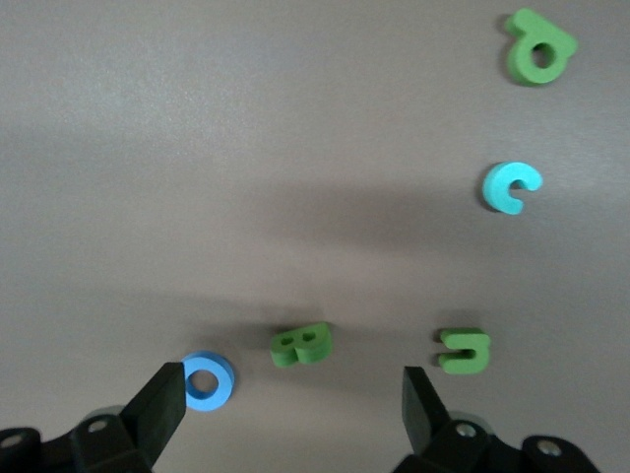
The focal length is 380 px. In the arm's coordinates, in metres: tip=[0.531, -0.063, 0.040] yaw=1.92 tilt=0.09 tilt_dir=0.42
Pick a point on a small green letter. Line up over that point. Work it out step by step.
Small green letter: at (536, 33)
Where the gripper would land: (296, 357)
Error right in the picture ≈ 0.112 m
Error up in the picture ≈ 0.150 m
Picture right, in the arm's axes = (cos(yaw), sin(yaw)) = (cos(1.92), sin(1.92)) = (-0.342, 0.940)
Picture up, in the arm's axes = (-sin(yaw), cos(yaw)) = (-0.940, -0.342)
Move = error right * picture right + error up * picture up = 0.112 * (-0.342, 0.940) + 0.150 * (-0.940, -0.342) = (-0.179, 0.054) m
New position = tip + move = (0.531, -0.063) + (-0.179, 0.054) = (0.352, -0.009) m
Length of the move = sqrt((-0.179)^2 + 0.054^2) = 0.187 m
Lined up before the move (within 0.02 m)? 0.187 >= 0.02, so no
